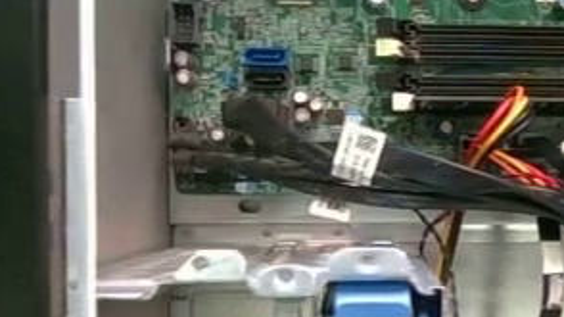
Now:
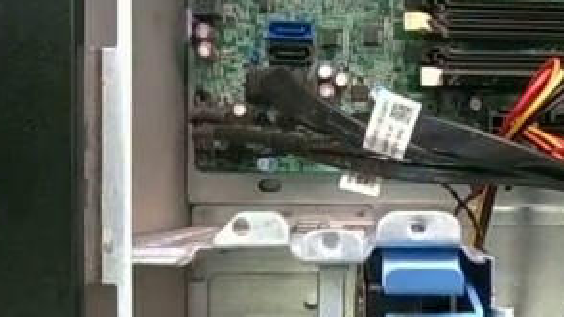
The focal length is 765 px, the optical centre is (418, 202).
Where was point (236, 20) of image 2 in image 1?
[215, 46]
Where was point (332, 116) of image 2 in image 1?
[302, 145]
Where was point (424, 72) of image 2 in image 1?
[396, 97]
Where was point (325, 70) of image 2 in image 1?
[300, 95]
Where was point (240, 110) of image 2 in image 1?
[219, 135]
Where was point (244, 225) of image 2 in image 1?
[204, 261]
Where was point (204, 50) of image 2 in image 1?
[183, 77]
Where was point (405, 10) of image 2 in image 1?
[378, 37]
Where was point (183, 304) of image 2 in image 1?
out of view
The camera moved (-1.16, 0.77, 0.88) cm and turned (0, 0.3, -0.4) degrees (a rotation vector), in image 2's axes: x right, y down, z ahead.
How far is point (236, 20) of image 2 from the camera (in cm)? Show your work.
Same point in image 1: (215, 46)
Lens distortion: small
Corrected for the turn = (215, 46) rotated by (0, -0.3, 0.4) degrees = (212, 44)
Disparity in x = 212 − 236 = -24 px
Pixels from centre = 212 − 418 = -206 px
Depth = (focal length × move right − pixels from centre × move ahead) / disparity = (765 × (-1.16) − (-206) × 0.88) / (-24) = (-887.4 − (-181.28)) / (-24) = -706.12 / (-24) = 29.4 cm
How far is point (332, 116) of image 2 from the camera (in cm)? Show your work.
Same point in image 1: (302, 145)
Lens distortion: small
Corrected for the turn = (302, 145) rotated by (0, -0.3, 0.4) degrees = (298, 144)
Disparity in x = 298 − 332 = -34 px
Pixels from centre = 298 − 418 = -120 px
Depth = (focal length × move right − pixels from centre × move ahead) / disparity = (765 × (-1.16) − (-120) × 0.88) / (-34) = (-887.4 − (-105.6)) / (-34) = -781.8 / (-34) = 23.0 cm
